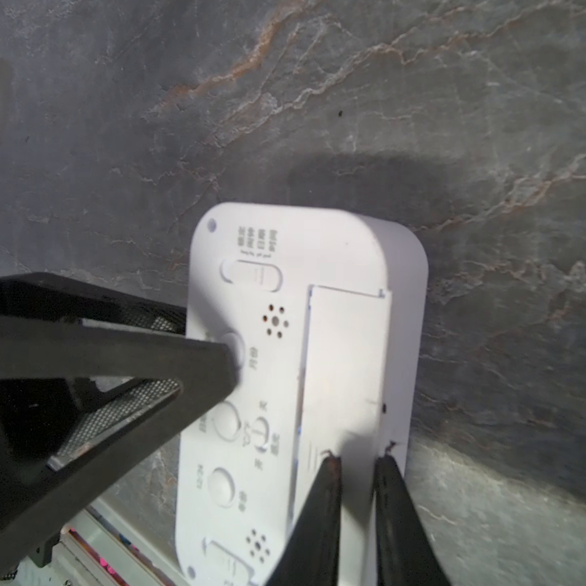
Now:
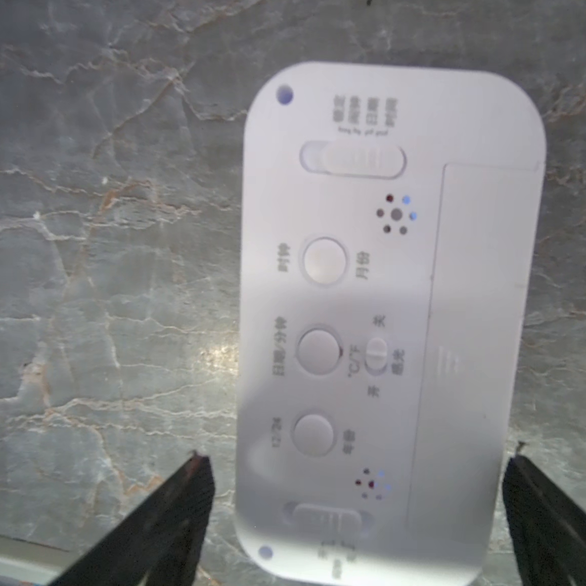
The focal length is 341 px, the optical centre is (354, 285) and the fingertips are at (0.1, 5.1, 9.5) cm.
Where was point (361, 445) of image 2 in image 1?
[250, 507]
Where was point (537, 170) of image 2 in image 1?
[382, 297]
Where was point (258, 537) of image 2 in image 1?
[187, 558]
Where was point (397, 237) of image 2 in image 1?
[275, 339]
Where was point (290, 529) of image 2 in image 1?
[205, 560]
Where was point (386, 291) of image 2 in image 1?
[268, 382]
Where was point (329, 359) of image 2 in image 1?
[231, 428]
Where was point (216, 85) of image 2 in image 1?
[237, 183]
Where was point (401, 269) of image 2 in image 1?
[278, 366]
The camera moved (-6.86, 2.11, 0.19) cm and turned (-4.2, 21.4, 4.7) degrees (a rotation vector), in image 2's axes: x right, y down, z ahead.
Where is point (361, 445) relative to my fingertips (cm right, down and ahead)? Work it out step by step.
Same point in image 1: (250, 507)
Lens distortion: small
Without the rotation = (250, 507) rotated by (4.2, -21.4, -4.7) degrees = (117, 526)
Disparity in x = 117 - 361 = -244 px
Pixels from centre = 117 - 354 = -237 px
Depth = (focal length * move right - pixels from centre * move ahead) / disparity = (341 * (-6.86) - (-237) * 0.19) / (-244) = (-2339.26 - (-45.03)) / (-244) = -2294.23 / (-244) = 9.4 cm
Right of the camera: about 0.2 cm
Down from the camera: about 4.1 cm
Offset = (right, down, depth) - fingertips = (0.2, 4.1, 9.4) - (0.1, 5.1, 9.5) = (0.1, -1.0, -0.1) cm
If I closed now, would that point be between the fingertips? yes
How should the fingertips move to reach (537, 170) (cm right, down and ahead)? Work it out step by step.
Same point in image 1: (382, 297)
Lens distortion: small
Without the rotation = (382, 297) rotated by (4.2, -21.4, -4.7) degrees = (252, 275)
Disparity in x = 252 - 537 = -285 px
Pixels from centre = 252 - 354 = -102 px
Depth = (focal length * move right - pixels from centre * move ahead) / disparity = (341 * (-6.86) - (-102) * 0.19) / (-285) = (-2339.26 - (-19.38)) / (-285) = -2319.88 / (-285) = 8.1 cm
Right of the camera: about 4.4 cm
Down from the camera: about -2.5 cm
Offset = (right, down, depth) - fingertips = (4.4, -2.5, 8.1) - (0.1, 5.1, 9.5) = (4.3, -7.6, -1.4) cm
If I closed now, would that point be between the fingertips? no
